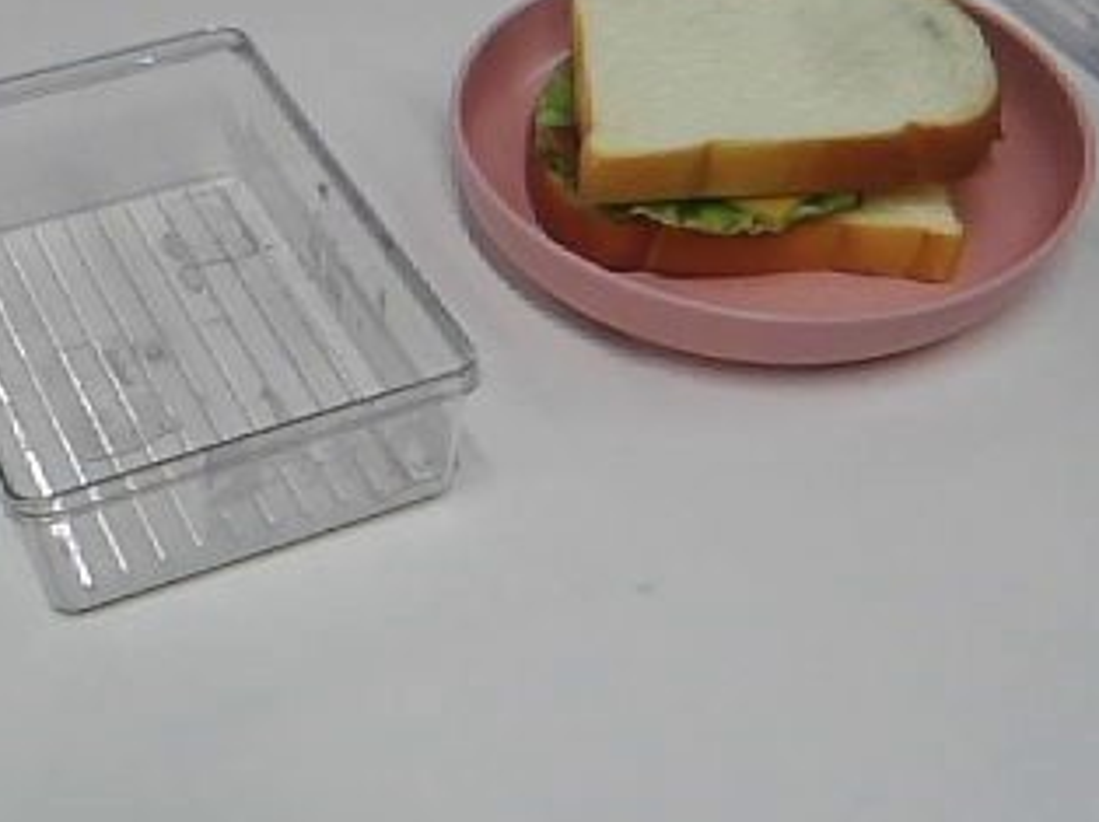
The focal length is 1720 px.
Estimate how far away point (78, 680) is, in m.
0.457
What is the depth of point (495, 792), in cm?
43.3
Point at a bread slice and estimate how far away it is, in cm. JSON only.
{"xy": [771, 75], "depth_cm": 54.8}
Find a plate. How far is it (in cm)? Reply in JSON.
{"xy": [1020, 197], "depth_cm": 57.0}
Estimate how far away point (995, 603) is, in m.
0.474
